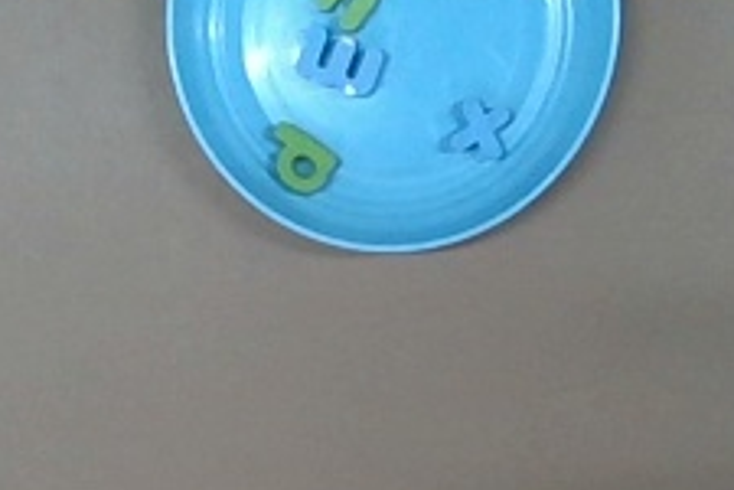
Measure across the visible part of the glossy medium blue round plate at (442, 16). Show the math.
Real span ~ 19.9 cm
Endpoints: (168, 16), (618, 16)
Apparent span = 618 - 168 = 450 px
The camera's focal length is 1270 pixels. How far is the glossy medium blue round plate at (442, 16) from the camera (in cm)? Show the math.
Distance from the camera = focal length * real span / apparent span = 1270 * 19.9 / 450 = 56.2 cm
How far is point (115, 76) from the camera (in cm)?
58.9
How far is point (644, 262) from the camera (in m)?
0.60
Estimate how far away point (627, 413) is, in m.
0.61
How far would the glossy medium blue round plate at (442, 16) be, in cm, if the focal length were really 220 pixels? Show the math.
Distance from the camera = focal length * real span / apparent span = 220 * 19.9 / 450 = 9.7 cm
